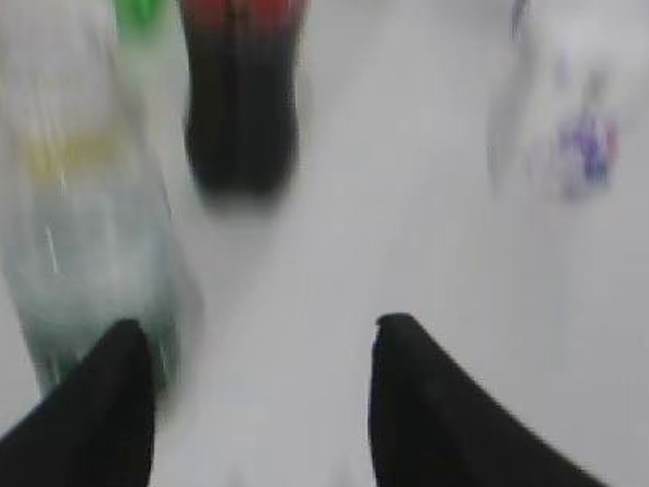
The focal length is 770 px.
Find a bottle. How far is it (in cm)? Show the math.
Location: (590, 49)
Edges: (518, 46), (643, 93)
Apparent size = √((643 − 518)² + (93 − 46)²) = 134 px
Actual size ≈ 6.3 cm
Distance from the camera = focal length × actual size ÷ apparent size = 770 × 6.3 ÷ 134 = 36.2 cm
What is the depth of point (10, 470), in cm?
7.9
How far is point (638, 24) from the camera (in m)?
0.352
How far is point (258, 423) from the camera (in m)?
0.305
